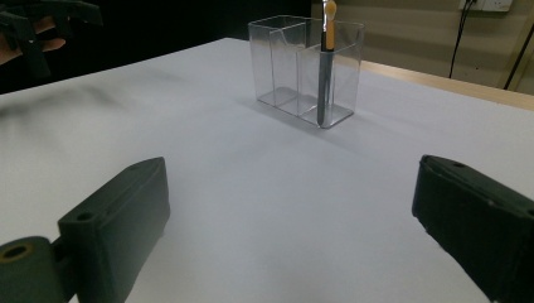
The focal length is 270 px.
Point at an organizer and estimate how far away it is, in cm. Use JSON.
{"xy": [306, 67], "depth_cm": 28.4}
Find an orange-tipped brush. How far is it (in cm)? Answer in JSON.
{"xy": [328, 24], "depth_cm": 22.9}
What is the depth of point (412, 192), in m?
0.22
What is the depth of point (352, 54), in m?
0.28
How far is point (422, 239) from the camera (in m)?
0.18
